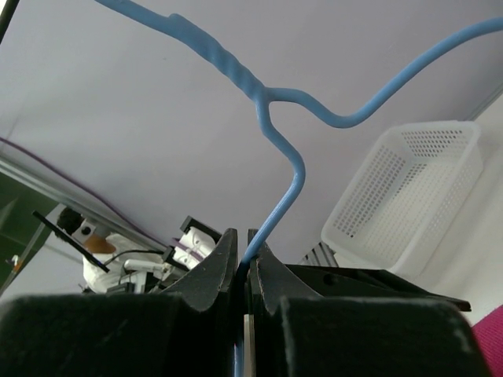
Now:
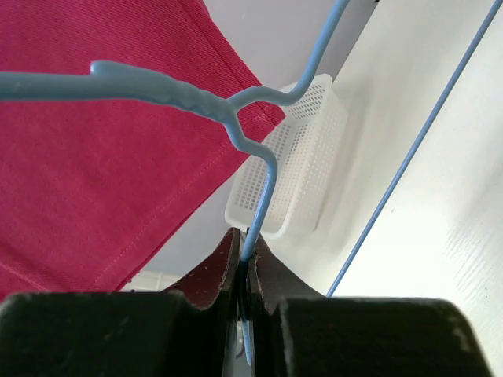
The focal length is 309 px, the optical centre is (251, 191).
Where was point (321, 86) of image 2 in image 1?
[462, 132]
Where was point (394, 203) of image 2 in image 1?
out of view
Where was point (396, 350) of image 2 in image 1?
on the gripper
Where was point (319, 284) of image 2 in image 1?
hidden
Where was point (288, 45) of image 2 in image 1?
[426, 81]
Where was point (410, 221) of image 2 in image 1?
out of view
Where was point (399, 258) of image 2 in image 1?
out of view
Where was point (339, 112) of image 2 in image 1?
[476, 163]
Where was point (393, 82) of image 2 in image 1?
out of view
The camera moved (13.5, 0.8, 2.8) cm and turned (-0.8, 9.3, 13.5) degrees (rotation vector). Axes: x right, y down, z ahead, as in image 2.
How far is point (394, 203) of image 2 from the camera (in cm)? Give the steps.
In image 1: out of view, so can't triangulate
Depth: about 50.4 cm
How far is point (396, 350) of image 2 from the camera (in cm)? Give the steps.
In image 1: it moves with the camera, so can't triangulate
Depth: about 3.0 cm
